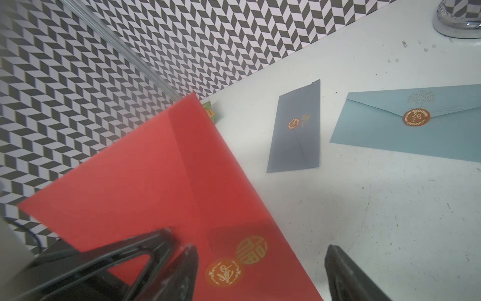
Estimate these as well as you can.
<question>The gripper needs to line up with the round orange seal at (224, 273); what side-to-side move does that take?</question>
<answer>left: 2.1 cm</answer>
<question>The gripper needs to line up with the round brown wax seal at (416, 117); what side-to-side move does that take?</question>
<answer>right: 23.5 cm</answer>
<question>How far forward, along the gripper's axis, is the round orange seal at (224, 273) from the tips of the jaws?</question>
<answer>about 1.4 cm</answer>
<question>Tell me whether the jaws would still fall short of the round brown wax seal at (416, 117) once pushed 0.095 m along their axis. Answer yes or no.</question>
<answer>yes</answer>
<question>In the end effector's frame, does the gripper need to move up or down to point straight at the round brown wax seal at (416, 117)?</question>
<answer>up</answer>
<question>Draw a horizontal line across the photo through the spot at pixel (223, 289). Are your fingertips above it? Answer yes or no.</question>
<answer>yes</answer>
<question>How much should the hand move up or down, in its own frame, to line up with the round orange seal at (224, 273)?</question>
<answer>down: 4.3 cm</answer>
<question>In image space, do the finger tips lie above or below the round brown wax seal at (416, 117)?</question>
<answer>below</answer>
